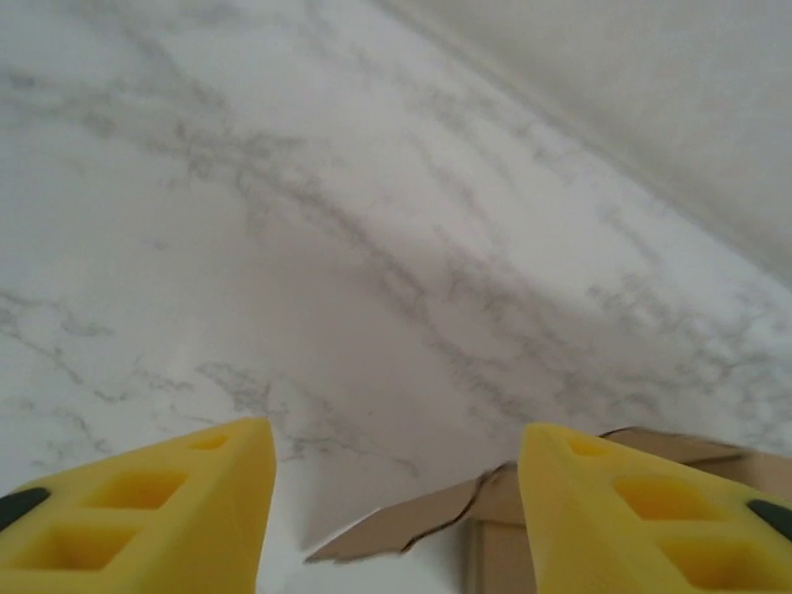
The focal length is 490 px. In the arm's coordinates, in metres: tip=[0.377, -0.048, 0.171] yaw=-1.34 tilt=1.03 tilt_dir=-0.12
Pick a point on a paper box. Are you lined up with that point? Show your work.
Paper box: at (488, 545)
Going straight down, the gripper lands at: (226, 481)
Offset right in the picture ~ 0.147 m
Offset up in the picture ~ -0.029 m
Picture right, in the arm's axes = (cos(yaw), sin(yaw)) = (cos(-1.34), sin(-1.34)) = (0.229, -0.973)
Picture up, in the arm's axes = (-sin(yaw), cos(yaw)) = (0.973, 0.229)
Move = offset right * picture right + offset up * picture up = 0.147 * (0.229, -0.973) + (-0.029) * (0.973, 0.229) = (0.005, -0.150) m
Target = tip + move = (0.377, -0.048) + (0.005, -0.150) = (0.382, -0.198) m
Distance to move = sqrt(0.005**2 + (-0.150)**2) = 0.150 m
Lined up (within 0.02 m)? 0.150 >= 0.02, so no
